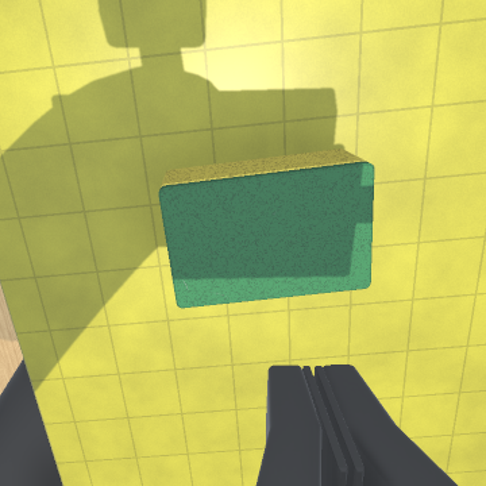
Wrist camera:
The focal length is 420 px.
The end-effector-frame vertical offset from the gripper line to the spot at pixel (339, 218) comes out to 1.0 cm up.
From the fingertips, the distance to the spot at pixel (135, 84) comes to 16.9 cm.
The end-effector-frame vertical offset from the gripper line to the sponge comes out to 0.6 cm up.
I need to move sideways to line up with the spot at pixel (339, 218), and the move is 3.7 cm right.
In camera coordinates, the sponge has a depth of 18.8 cm.
